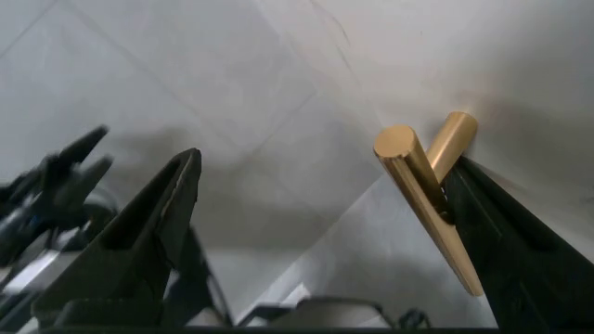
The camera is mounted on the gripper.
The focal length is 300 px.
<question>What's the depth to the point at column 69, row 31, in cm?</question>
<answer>40.6 cm</answer>
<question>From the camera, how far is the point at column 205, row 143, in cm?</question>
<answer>58.4 cm</answer>
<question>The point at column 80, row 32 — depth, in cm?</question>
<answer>41.0 cm</answer>
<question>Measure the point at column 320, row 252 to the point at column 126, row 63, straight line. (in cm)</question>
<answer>68.8 cm</answer>
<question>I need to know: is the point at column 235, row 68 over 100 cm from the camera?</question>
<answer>no</answer>
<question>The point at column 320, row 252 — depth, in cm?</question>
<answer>89.7 cm</answer>
